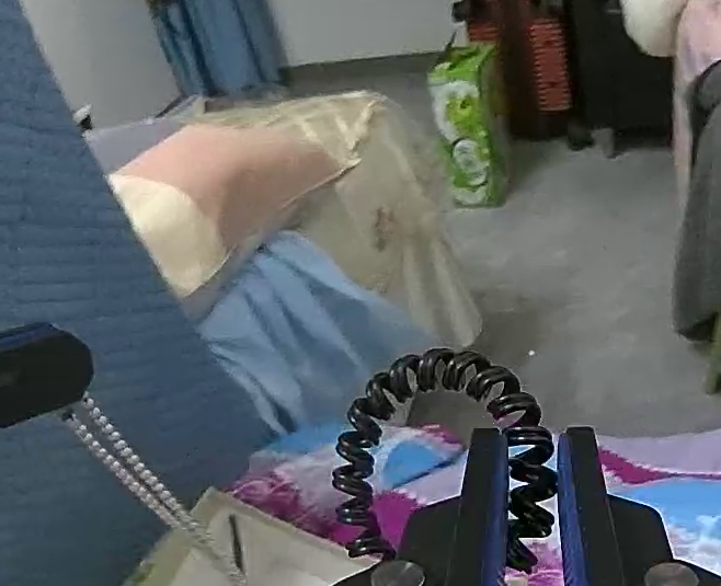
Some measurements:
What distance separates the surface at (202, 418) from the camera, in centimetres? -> 52.8 centimetres
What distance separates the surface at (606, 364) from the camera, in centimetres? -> 110.0 centimetres
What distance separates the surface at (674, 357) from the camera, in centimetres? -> 105.7 centimetres
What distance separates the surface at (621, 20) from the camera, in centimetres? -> 129.2 centimetres
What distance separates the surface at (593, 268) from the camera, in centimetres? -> 129.6 centimetres
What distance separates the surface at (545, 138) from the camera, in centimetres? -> 171.7 centimetres
